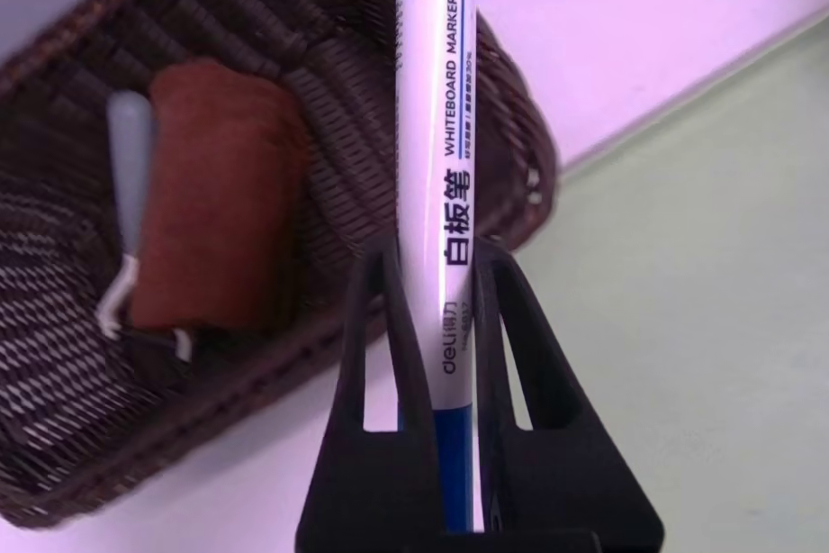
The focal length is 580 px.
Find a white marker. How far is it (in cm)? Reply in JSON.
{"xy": [435, 126], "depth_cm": 11.3}
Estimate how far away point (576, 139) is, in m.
0.30
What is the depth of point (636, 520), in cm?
7.2
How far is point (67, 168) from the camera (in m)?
0.34
